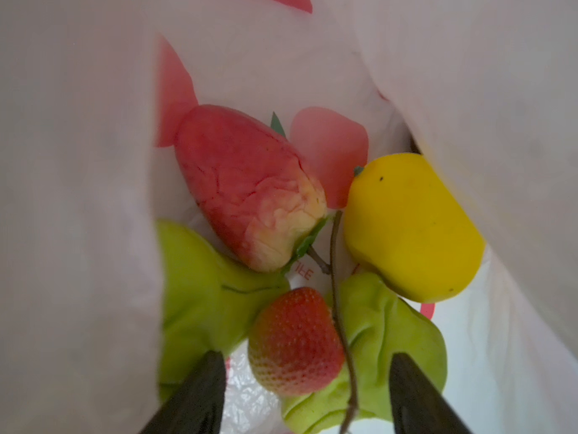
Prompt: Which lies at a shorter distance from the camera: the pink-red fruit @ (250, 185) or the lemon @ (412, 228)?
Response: I'd say the pink-red fruit.

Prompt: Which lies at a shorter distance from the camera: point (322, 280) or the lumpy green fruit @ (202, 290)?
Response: I'd say the lumpy green fruit @ (202, 290).

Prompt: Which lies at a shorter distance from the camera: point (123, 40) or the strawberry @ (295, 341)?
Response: I'd say the strawberry @ (295, 341).

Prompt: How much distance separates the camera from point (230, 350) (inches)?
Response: I'd estimate 4.7 in.

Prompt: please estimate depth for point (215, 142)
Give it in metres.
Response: 0.119 m from the camera.

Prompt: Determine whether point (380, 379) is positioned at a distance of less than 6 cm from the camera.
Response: No

